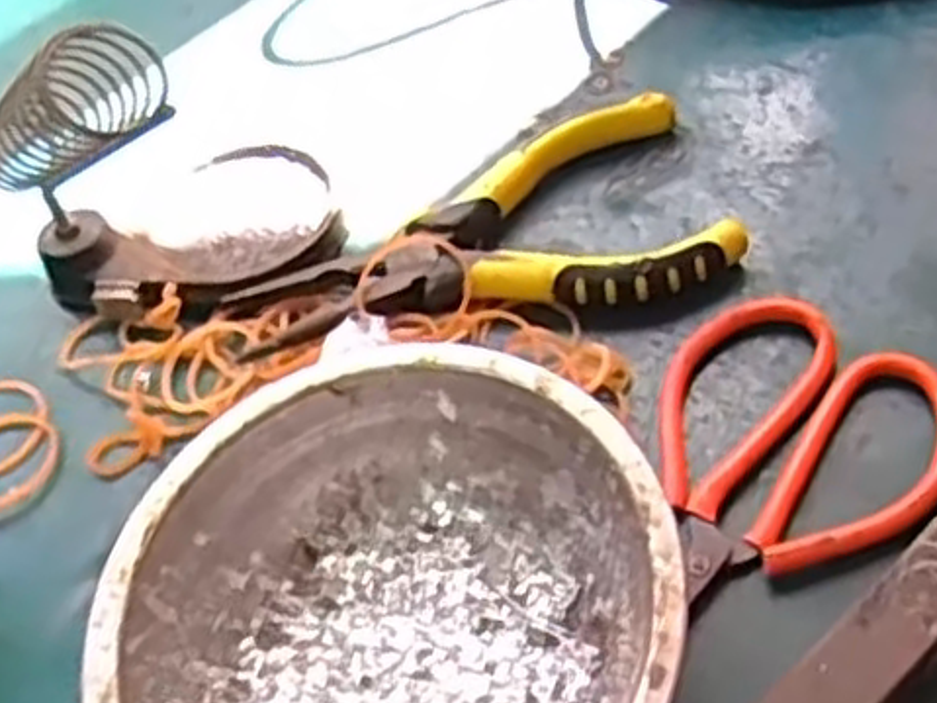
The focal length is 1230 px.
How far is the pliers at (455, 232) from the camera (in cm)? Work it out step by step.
Opposite edges: (222, 308), (677, 127)
Real span across the view ≈ 15.4 cm
Span in the image = √((677 − 222)² + (308 − 127)²) = 490 px
Distance from the camera = focal length × real span ÷ span in the image = 1230 × 15.4 ÷ 490 = 38.7 cm
